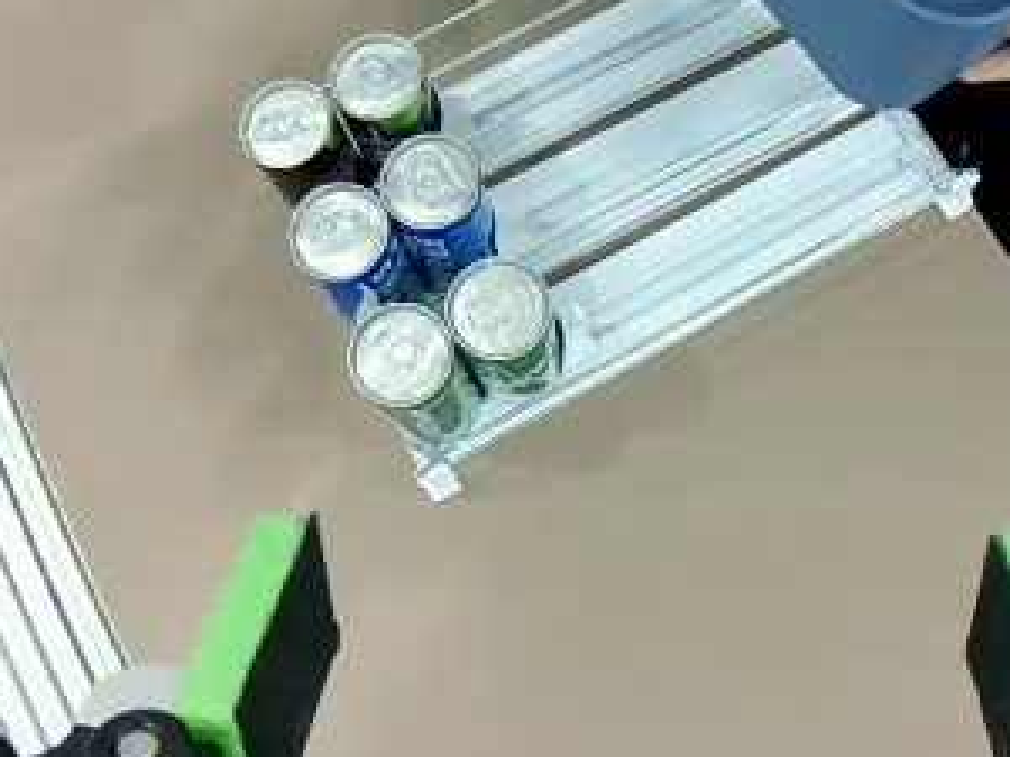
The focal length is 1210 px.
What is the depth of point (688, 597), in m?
0.68
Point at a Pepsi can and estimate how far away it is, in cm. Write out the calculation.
Position in the image: (435, 176)
Endpoints: (400, 229), (481, 186)
Size in the image = sqrt((481 - 400)^2 + (229 - 186)^2) = 92 px
Real size: about 4.6 cm
Distance = focal length * real size / size in the image = 1210 * 4.6 / 92 = 60.5 cm
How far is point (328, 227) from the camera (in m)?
0.60
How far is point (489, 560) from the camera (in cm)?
68.5
